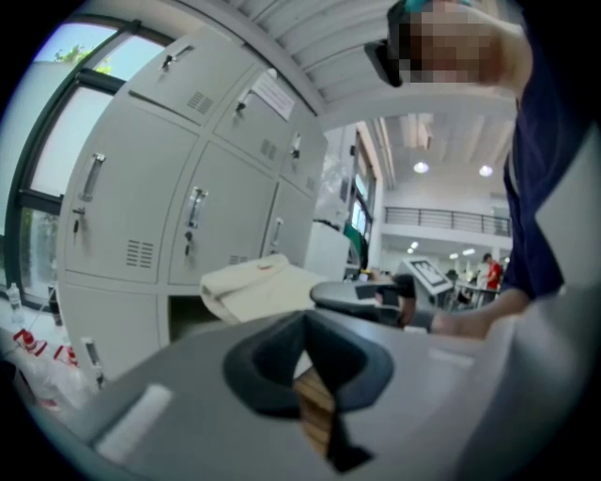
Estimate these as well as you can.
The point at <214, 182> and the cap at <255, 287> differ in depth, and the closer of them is the cap at <255, 287>.
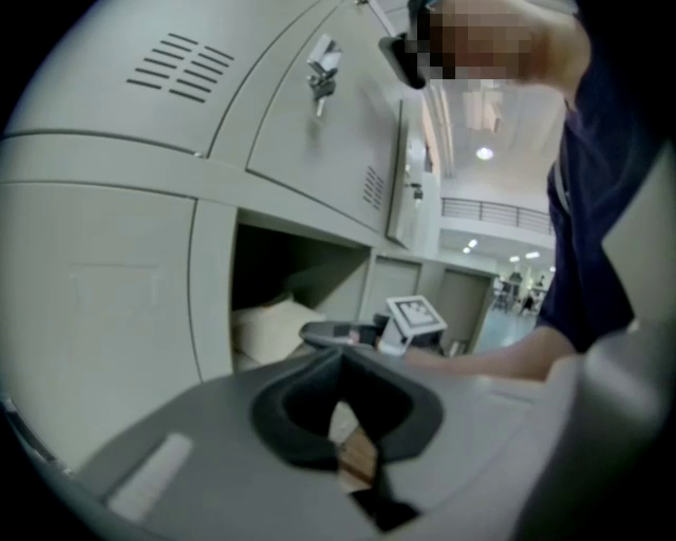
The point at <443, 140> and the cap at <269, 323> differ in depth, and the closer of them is the cap at <269, 323>.
